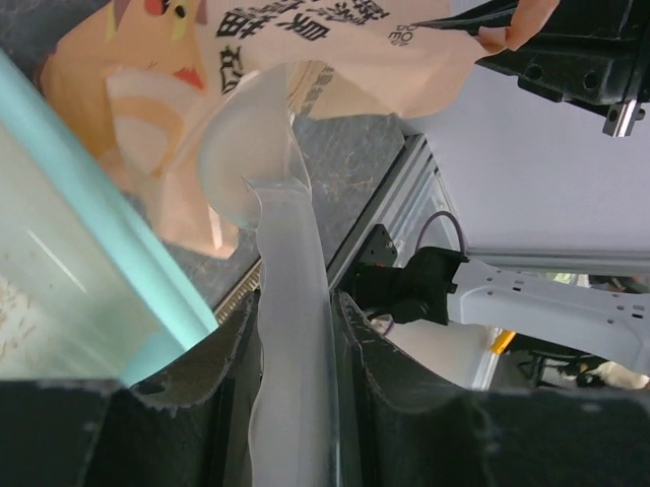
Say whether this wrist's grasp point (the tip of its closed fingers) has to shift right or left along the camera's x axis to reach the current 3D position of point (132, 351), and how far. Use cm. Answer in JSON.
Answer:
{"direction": "left", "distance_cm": 15.8}

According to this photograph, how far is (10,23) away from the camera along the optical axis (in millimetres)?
298

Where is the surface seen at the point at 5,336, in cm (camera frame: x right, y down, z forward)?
(-22.5, 6.5, 29.5)

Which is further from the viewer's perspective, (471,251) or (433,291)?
(471,251)

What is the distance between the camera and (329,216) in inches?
22.66

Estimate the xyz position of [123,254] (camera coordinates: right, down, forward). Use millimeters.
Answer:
(-110, 6, 234)

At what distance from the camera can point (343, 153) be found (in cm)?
59.7

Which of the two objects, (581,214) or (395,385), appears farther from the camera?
(581,214)

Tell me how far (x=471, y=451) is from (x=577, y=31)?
249mm

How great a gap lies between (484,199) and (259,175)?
0.72 meters

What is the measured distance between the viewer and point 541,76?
0.24 metres

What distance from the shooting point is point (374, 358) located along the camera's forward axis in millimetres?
88

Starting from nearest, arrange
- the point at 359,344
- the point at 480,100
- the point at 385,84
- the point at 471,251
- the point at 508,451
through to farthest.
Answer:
the point at 508,451 < the point at 359,344 < the point at 385,84 < the point at 480,100 < the point at 471,251

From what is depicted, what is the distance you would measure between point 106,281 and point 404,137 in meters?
0.57

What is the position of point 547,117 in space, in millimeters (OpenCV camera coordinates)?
(320, -183, 645)

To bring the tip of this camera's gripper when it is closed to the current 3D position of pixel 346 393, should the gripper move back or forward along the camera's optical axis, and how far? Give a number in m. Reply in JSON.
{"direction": "back", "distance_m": 0.058}

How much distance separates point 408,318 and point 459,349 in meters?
0.41

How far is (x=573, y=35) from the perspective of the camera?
0.732 feet

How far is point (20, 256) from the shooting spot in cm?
30.1

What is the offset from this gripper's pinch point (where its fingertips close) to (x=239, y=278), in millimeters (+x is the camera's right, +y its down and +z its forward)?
(-82, 18, 313)

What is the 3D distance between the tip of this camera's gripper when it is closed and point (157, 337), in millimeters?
174

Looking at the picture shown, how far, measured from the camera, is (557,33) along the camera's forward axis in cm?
22.9

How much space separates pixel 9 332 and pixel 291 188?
0.868 ft

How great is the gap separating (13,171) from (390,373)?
0.33m

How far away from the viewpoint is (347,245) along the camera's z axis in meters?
0.61

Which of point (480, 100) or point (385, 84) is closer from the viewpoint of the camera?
point (385, 84)

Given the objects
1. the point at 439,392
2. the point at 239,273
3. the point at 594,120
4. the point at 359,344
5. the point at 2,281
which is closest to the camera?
the point at 439,392
